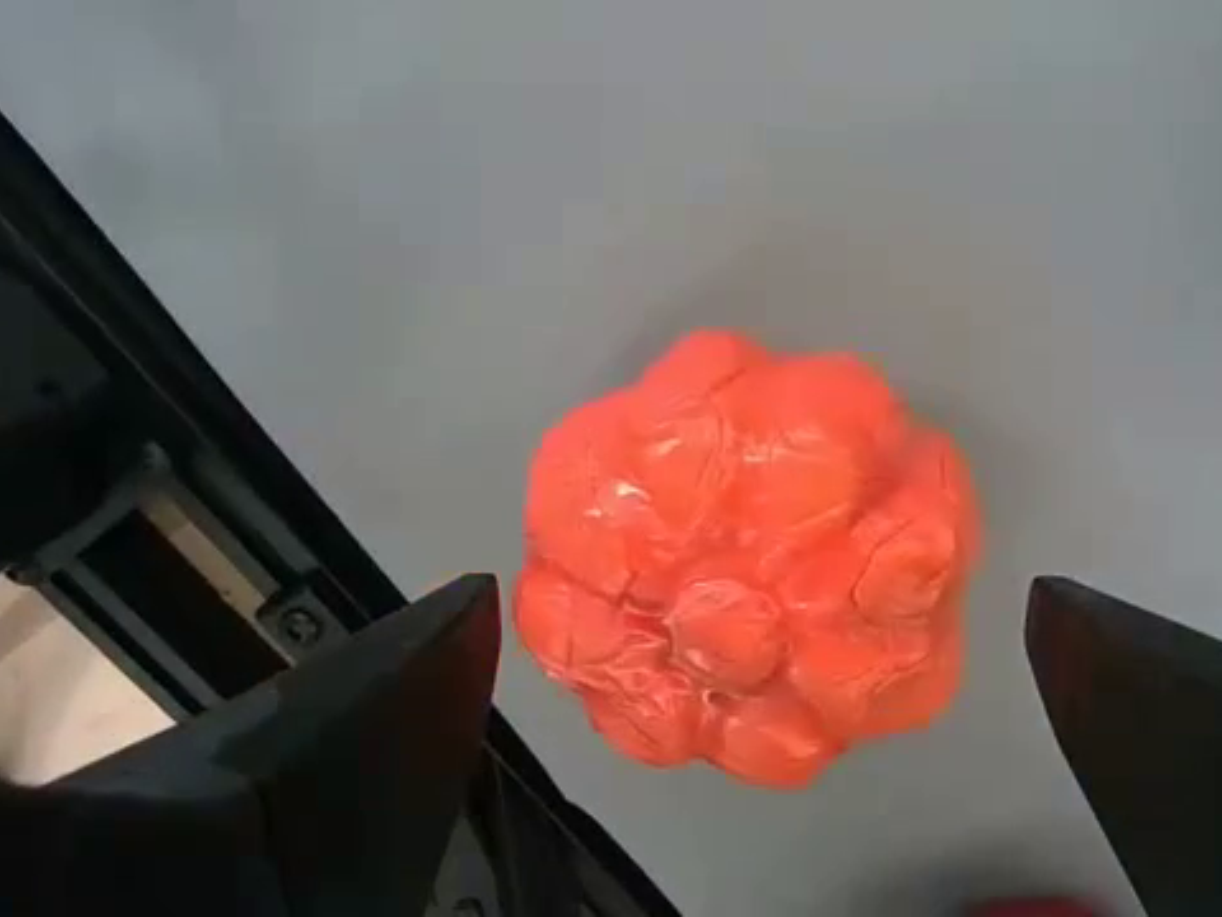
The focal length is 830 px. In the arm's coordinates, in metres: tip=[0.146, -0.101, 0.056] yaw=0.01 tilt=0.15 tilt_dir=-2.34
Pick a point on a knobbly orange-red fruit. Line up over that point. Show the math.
Knobbly orange-red fruit: pixel (747, 561)
Going straight down, the gripper lands at: (769, 588)
Error right in the image ≈ -0.003 m
Error up in the image ≈ 0.003 m
Image right, in the arm's axes = (cos(yaw), sin(yaw)) = (cos(0.01), sin(0.01)) = (1.000, 0.010)
Image up, in the arm's axes = (-sin(yaw), cos(yaw)) = (-0.010, 1.000)
Move = error right × image right + error up × image up = -0.003 × (1.000, 0.010) + 0.003 × (-0.010, 1.000) = (-0.003, 0.003) m
Goal = tip + move = (0.146, -0.101) + (-0.003, 0.003) = (0.143, -0.098) m
Length of the move = √((-0.003)² + 0.003²) = 0.004 m
Lined up before the move (within 0.02 m)? 0.004 < 0.02, so yes
